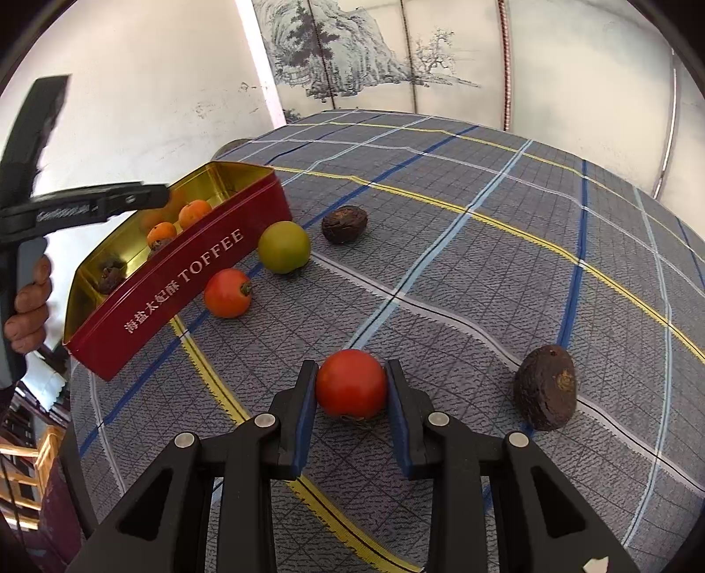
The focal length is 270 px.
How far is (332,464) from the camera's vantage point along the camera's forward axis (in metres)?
0.104

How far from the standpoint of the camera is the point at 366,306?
159 millimetres

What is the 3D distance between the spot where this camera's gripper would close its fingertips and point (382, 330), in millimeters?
31

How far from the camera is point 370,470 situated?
100 millimetres

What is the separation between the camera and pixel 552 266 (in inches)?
6.03

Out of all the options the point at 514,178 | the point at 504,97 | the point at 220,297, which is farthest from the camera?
the point at 504,97

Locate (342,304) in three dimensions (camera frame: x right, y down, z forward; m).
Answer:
(-0.005, 0.002, 0.163)

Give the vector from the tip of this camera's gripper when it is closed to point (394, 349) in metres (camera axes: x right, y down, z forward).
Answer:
(0.022, -0.011, 0.008)

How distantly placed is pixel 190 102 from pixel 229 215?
1.627 metres

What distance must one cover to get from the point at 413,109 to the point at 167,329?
1173mm

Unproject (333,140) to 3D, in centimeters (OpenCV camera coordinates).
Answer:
(-2.8, -25.9, 38.5)

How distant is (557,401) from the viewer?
81 millimetres

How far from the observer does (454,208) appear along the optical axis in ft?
0.689

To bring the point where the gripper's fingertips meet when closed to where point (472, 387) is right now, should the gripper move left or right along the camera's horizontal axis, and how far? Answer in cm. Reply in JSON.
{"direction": "right", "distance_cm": 5.7}

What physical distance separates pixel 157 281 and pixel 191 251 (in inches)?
1.39

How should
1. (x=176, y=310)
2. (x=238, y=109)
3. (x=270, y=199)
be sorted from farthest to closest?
(x=238, y=109) → (x=270, y=199) → (x=176, y=310)

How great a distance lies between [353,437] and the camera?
110mm

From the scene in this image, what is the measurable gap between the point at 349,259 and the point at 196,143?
167.2 cm

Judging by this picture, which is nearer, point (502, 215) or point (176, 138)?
point (502, 215)

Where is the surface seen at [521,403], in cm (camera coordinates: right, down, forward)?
(7.2, 4.3, 9.1)

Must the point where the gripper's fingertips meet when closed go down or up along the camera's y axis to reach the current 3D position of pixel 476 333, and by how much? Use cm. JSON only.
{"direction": "up", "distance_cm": 1.9}

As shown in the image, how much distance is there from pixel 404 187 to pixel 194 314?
0.713 feet

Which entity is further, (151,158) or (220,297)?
(151,158)

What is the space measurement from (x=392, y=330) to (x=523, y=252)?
11.7 cm

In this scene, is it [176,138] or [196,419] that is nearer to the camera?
[196,419]

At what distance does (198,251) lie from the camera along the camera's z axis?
0.586 feet

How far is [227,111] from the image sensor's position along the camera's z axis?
4.127ft
